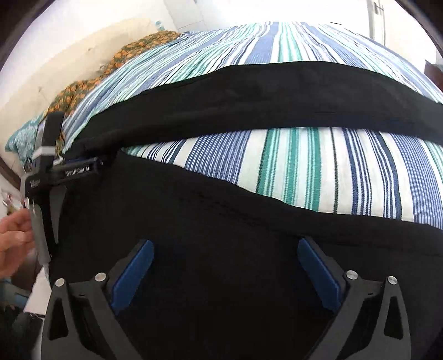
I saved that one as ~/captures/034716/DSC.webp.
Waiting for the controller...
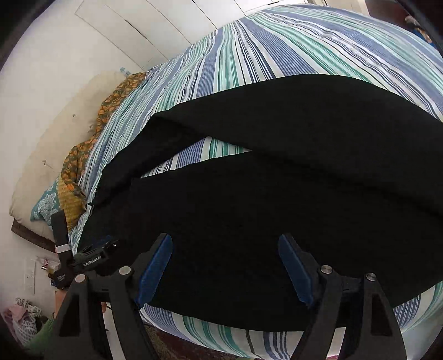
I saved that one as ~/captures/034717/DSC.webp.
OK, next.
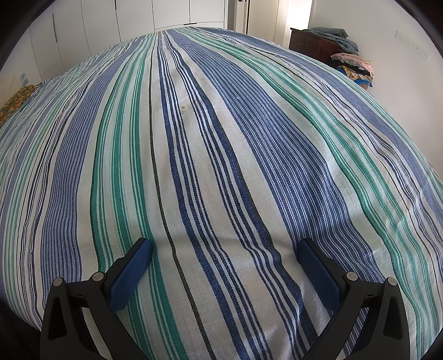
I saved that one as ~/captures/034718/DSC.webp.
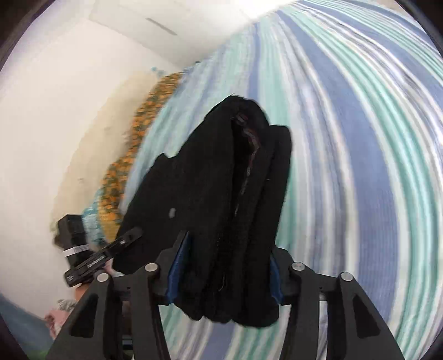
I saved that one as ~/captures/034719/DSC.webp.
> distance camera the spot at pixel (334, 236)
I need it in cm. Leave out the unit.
16
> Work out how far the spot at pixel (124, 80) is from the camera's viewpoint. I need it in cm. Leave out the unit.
124
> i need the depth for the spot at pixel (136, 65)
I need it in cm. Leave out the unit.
145
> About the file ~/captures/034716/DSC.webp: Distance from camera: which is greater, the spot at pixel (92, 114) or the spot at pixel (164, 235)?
spot at pixel (92, 114)
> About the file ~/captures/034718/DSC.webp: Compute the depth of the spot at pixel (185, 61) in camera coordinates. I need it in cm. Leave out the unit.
26
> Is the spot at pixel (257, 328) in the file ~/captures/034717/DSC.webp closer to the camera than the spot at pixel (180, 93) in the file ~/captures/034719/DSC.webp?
yes
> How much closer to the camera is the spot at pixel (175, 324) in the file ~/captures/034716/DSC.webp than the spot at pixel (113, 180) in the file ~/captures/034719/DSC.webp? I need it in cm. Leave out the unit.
77
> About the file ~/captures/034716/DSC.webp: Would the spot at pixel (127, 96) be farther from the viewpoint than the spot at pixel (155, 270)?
yes
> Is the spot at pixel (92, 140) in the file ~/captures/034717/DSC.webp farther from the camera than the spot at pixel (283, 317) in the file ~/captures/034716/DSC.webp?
yes
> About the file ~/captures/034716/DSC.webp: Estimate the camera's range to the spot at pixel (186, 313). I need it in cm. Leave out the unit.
10
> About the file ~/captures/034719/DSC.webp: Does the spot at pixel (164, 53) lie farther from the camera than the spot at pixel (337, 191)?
yes
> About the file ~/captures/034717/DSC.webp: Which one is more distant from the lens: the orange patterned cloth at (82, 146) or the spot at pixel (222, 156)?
orange patterned cloth at (82, 146)
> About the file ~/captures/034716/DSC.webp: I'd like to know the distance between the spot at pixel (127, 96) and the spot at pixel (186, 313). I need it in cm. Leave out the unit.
51
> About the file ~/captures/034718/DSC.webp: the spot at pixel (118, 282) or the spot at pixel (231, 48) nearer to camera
spot at pixel (118, 282)
